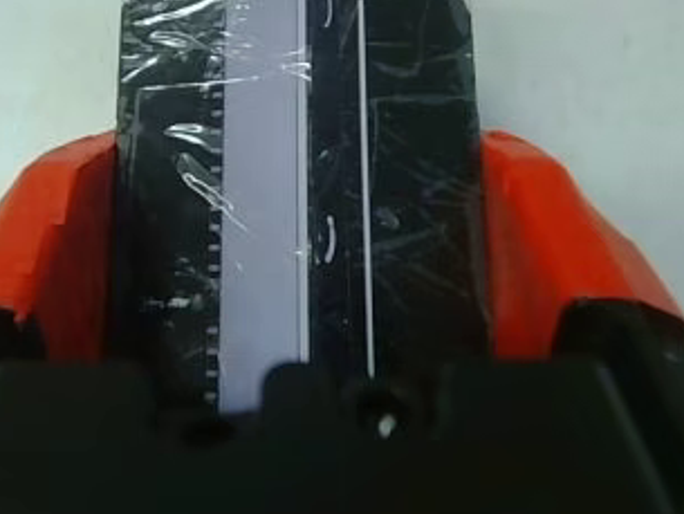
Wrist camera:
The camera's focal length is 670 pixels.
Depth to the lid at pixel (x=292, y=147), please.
Around 4.2 inches

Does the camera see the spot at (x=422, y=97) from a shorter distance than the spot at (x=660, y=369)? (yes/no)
No

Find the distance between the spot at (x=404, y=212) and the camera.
Around 4.2 inches

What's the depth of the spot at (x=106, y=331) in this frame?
Around 4.1 inches

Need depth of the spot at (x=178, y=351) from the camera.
Around 4.0 inches

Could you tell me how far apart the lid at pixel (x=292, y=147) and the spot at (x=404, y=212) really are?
Around 0.8 inches

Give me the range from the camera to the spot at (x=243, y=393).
Around 4.0 inches

